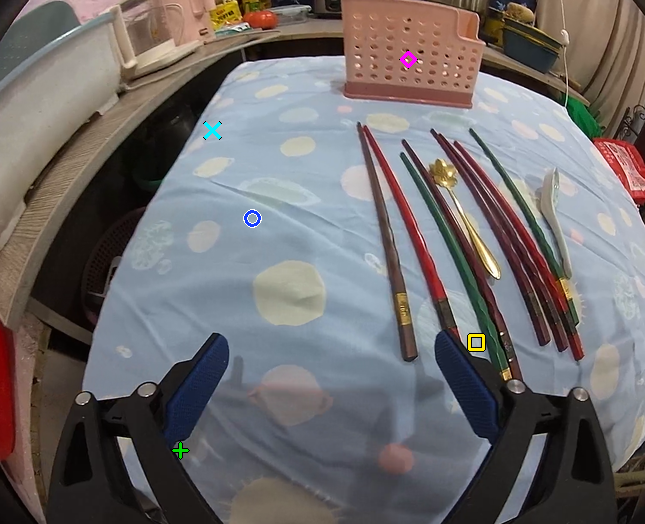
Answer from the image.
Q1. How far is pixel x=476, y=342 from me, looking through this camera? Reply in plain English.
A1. 13.6 centimeters, roughly.

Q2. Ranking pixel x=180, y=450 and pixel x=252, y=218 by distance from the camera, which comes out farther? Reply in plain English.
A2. Probably pixel x=252, y=218.

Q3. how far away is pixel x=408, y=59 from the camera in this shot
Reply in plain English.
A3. That's 24.2 centimeters.

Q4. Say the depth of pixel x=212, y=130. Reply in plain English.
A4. About 28.8 centimeters.

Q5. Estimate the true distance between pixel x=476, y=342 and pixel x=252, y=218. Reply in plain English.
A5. Just about 18.0 centimeters.

